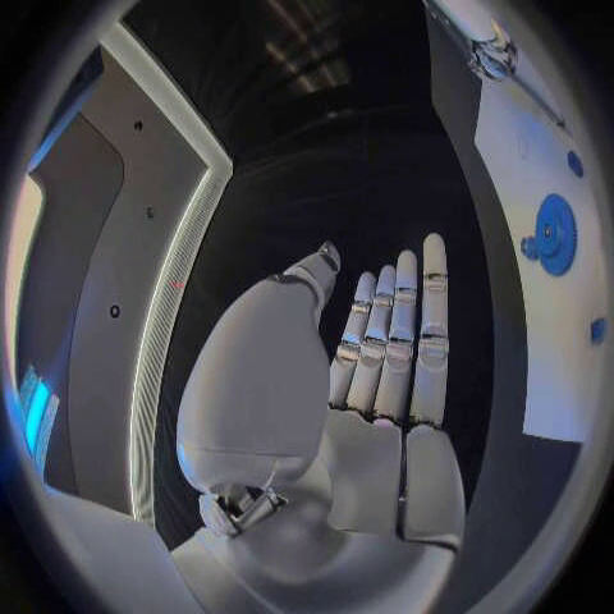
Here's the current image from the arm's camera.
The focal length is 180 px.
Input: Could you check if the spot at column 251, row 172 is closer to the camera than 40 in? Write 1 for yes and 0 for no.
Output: 0
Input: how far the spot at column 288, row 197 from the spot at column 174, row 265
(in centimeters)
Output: 112.9 cm
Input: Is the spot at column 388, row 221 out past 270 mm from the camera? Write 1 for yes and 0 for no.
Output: 1
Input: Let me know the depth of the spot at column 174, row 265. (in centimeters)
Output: 124.4 cm
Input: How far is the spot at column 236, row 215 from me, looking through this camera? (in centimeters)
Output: 118.0 cm
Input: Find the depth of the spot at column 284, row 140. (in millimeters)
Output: 1158 mm
